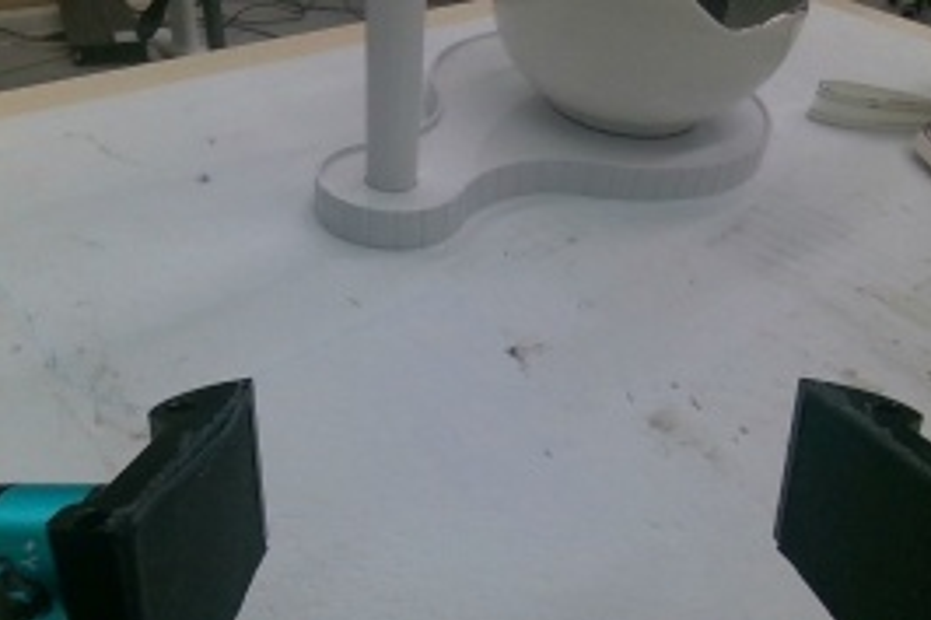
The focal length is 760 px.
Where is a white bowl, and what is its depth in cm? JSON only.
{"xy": [638, 64], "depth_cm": 29.8}
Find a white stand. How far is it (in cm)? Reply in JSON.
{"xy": [495, 148], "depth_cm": 32.2}
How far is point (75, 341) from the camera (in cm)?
23.4
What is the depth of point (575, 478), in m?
0.213
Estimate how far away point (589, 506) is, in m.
0.207
